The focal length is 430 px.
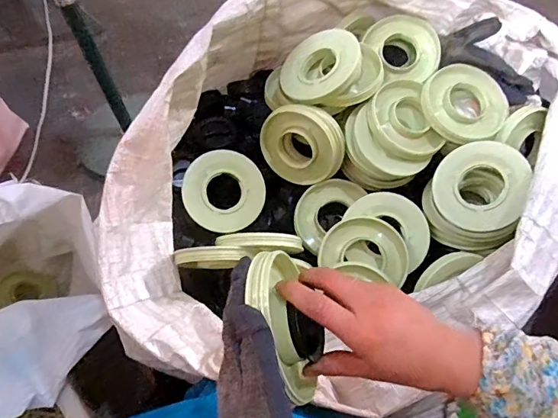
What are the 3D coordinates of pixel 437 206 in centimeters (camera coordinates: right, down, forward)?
(23.9, -0.4, 64.1)

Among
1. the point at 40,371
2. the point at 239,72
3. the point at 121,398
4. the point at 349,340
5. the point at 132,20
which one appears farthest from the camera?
the point at 132,20

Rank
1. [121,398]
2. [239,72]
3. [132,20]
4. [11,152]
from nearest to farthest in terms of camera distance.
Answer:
[239,72], [121,398], [11,152], [132,20]

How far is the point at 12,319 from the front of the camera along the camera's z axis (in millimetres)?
696

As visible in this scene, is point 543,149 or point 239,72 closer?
point 543,149

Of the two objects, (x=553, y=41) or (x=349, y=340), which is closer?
(x=349, y=340)

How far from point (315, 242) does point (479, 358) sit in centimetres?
35.8

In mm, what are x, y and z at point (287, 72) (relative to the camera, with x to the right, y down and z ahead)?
(14, -223, 696)

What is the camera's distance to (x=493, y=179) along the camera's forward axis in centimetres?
64.5

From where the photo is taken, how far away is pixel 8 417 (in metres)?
0.592

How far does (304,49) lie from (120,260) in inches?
17.20

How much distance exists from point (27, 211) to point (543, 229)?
2.244 feet

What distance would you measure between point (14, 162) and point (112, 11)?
750 mm

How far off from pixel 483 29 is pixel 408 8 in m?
0.121

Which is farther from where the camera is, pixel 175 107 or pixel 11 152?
pixel 11 152

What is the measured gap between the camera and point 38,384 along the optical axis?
632 millimetres

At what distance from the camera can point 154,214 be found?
62.7 cm

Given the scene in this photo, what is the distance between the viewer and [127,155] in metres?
0.560

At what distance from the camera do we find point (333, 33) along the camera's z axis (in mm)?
673

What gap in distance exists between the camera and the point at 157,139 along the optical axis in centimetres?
56.4

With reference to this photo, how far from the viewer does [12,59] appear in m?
1.494

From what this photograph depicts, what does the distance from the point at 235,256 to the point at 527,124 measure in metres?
0.503

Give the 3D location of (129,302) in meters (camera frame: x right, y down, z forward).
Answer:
(-0.193, 0.121, 0.550)
